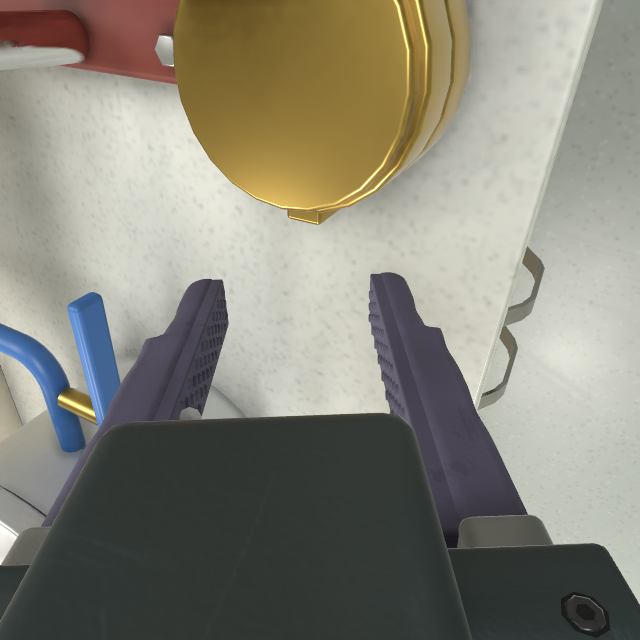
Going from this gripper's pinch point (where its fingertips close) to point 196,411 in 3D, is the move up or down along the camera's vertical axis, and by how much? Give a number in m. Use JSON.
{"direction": "down", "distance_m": 0.016}

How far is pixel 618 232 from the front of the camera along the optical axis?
1.017 m

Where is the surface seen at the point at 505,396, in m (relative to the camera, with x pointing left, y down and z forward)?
(-0.480, 0.198, 1.320)

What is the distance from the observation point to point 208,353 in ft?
0.454

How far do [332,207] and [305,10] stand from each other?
0.208ft

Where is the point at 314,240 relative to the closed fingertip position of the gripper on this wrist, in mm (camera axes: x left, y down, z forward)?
(-4, -35, 97)

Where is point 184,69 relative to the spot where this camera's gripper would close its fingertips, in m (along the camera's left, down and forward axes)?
(0.041, -0.082, 0.012)

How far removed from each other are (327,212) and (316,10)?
0.076 m

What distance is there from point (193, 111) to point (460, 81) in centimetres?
9.8

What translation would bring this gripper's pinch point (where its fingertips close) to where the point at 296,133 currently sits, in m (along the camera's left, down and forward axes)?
(0.001, -0.056, 0.004)

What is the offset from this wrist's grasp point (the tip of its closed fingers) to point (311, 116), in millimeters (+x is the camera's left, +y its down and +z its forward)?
(-4, -60, -1)

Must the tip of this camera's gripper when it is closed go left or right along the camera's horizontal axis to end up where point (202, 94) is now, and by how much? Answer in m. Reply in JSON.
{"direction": "left", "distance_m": 0.035}

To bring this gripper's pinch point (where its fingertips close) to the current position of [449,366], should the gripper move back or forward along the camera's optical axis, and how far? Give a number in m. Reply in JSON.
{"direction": "back", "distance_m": 0.054}

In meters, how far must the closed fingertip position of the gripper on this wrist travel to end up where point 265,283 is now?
0.130

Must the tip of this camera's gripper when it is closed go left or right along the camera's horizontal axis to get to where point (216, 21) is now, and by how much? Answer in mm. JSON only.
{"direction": "left", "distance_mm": 27}

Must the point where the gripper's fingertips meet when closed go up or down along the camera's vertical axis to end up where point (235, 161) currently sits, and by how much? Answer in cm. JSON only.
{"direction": "up", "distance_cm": 5.2}

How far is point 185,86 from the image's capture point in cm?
18.4

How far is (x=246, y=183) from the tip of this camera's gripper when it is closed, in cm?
5.4

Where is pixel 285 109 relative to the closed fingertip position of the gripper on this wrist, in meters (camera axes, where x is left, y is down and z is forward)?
(0.004, -0.063, 0.002)

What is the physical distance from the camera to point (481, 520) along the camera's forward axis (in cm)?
7.5
